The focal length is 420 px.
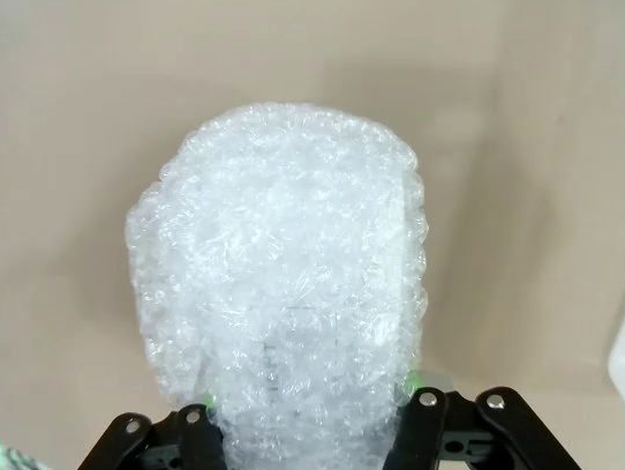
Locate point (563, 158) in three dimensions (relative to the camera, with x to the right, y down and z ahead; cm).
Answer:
(13.0, -3.9, 18.8)

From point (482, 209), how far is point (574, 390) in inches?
5.85

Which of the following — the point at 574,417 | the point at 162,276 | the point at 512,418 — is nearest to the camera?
the point at 512,418

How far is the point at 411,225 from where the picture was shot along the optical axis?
0.120 meters

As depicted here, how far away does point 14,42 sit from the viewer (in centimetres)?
17.8

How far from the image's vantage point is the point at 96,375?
23.4 centimetres

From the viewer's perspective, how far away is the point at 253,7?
0.175 metres

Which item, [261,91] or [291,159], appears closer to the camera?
[291,159]

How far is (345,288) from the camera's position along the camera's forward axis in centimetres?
11.4

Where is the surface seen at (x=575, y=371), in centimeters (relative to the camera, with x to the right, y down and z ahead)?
(16.9, 8.7, 22.2)

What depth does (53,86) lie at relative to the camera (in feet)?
0.609

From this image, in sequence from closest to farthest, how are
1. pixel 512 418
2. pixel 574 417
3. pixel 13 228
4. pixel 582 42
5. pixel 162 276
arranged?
pixel 512 418
pixel 162 276
pixel 582 42
pixel 13 228
pixel 574 417

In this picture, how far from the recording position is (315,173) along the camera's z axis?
0.119 meters

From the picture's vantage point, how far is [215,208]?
11.9cm

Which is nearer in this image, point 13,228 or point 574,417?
point 13,228

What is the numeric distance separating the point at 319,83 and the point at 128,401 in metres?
0.221

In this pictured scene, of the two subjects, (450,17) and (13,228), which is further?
(13,228)

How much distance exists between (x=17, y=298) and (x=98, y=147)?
0.121 metres

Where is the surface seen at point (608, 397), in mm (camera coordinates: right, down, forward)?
(209, 115, 228)

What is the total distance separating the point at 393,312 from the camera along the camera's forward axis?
11.5cm

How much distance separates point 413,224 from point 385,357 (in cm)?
3.9

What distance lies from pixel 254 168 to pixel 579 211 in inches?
7.02

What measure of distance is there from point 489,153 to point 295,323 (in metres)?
0.135
